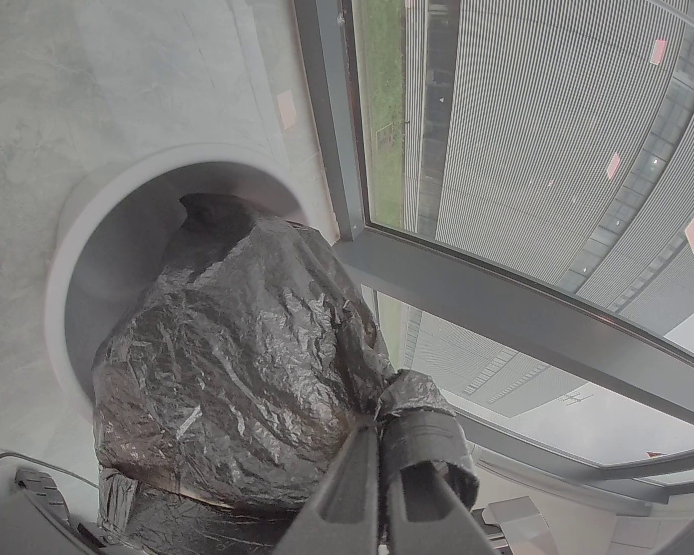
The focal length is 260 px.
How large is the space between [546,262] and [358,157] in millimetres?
500

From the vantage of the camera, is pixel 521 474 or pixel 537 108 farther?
pixel 521 474

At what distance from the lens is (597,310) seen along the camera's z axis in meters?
0.454

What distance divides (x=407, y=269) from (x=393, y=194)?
0.190m

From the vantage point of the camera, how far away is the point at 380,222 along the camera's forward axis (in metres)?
0.718

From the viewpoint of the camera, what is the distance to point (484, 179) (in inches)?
17.83

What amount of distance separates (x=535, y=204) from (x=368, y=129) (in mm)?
379

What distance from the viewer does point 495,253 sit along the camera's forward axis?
0.564 metres

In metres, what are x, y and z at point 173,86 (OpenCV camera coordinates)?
(-0.224, -0.239, 0.251)

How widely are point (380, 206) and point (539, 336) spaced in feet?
1.661

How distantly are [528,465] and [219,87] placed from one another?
2.381 meters

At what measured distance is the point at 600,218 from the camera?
343mm

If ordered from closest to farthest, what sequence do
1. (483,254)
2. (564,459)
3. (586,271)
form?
1. (586,271)
2. (483,254)
3. (564,459)

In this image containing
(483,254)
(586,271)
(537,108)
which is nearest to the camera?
(537,108)

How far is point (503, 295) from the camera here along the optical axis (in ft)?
1.789

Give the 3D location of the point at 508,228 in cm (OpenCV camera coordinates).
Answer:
(35.1, -11.0, 49.5)

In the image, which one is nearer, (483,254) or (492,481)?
(483,254)

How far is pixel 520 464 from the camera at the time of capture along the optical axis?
4.339ft

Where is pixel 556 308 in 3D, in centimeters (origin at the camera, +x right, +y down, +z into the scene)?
(49.7, 7.1, 49.5)

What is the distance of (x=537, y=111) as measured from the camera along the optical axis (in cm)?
30.5

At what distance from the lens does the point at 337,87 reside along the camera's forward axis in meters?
0.416

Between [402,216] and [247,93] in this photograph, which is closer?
[247,93]

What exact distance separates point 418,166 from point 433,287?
0.280 m
